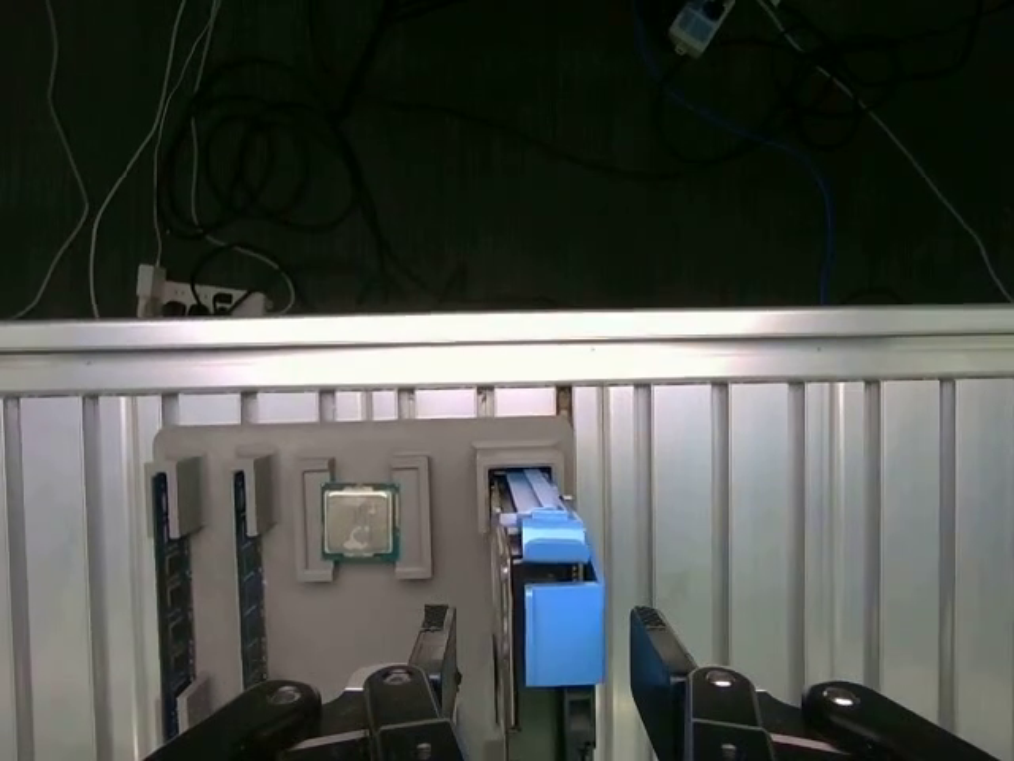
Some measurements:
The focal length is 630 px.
Edge to edge, the processor chip spans 3.4 cm.
Between the processor chip and the power strip at pixel (163, 297), the more distant from the lens is the power strip.
The power strip at pixel (163, 297) and the processor chip at pixel (360, 511) are 101.0 cm apart.
